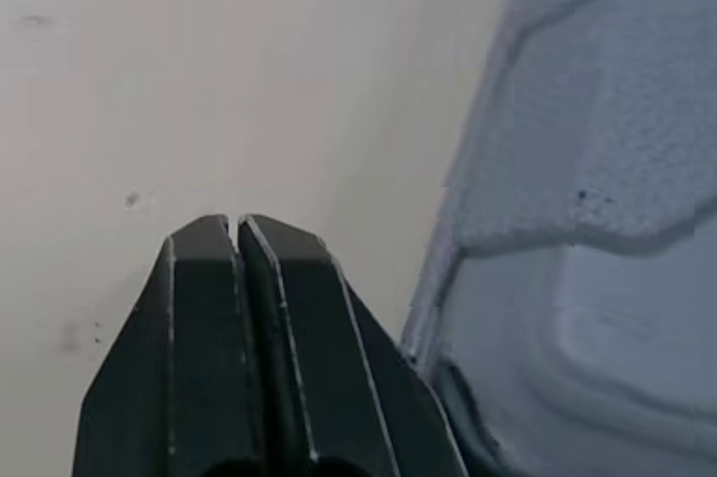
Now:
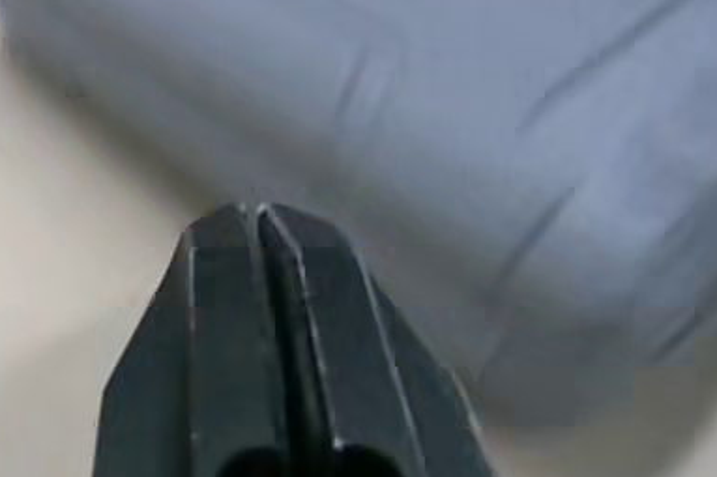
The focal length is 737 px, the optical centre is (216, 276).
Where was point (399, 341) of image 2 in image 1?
on the gripper
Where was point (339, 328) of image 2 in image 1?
on the gripper
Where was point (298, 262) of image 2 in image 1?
on the gripper
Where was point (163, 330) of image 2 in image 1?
on the gripper
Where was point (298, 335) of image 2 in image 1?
on the gripper
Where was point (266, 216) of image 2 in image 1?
on the gripper
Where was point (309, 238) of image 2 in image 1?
on the gripper
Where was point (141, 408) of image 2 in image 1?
on the gripper
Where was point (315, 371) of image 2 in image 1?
on the gripper
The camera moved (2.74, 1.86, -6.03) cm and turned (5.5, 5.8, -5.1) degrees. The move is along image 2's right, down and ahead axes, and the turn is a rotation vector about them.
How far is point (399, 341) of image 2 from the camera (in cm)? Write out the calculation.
Match in image 1: it moves with the camera, so can't triangulate
Depth ~ 6.6 cm
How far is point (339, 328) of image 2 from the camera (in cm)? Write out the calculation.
Match in image 1: it moves with the camera, so can't triangulate
Depth ~ 6.5 cm
